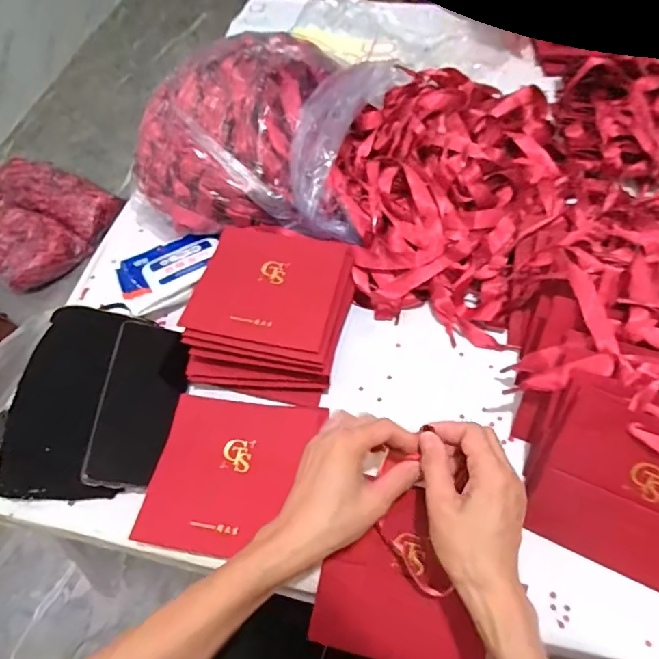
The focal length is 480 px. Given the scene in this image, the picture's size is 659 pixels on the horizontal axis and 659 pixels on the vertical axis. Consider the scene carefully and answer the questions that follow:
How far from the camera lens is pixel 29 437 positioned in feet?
1.497

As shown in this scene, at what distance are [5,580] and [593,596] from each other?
4.291 ft

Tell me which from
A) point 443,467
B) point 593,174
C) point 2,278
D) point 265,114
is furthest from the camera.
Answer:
point 2,278

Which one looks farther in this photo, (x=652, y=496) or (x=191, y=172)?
(x=191, y=172)

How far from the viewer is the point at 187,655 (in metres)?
0.298

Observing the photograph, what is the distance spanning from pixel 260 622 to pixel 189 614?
0.955 ft

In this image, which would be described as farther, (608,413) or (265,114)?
(265,114)

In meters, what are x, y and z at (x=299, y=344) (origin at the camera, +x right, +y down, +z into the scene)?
(-0.029, 0.014, 0.454)

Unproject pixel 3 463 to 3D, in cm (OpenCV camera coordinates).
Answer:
(-30.3, 12.5, 45.0)

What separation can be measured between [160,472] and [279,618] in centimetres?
25.5

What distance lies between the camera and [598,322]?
40.9 cm

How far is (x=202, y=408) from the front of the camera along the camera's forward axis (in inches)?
18.39

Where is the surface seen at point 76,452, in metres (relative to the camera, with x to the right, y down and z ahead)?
(-0.232, 0.113, 0.443)

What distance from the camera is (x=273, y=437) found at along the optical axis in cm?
46.7

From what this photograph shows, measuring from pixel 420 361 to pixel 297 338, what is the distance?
5.52 inches

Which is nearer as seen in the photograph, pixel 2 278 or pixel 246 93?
pixel 246 93

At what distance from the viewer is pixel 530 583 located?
1.314ft

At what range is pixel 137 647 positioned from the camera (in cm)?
29.3

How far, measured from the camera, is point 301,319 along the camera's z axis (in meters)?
0.463

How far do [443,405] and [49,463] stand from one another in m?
0.380

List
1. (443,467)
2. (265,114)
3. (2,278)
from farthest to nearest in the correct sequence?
(2,278)
(265,114)
(443,467)

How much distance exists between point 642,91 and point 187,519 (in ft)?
2.338

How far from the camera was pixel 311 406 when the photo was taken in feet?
1.605
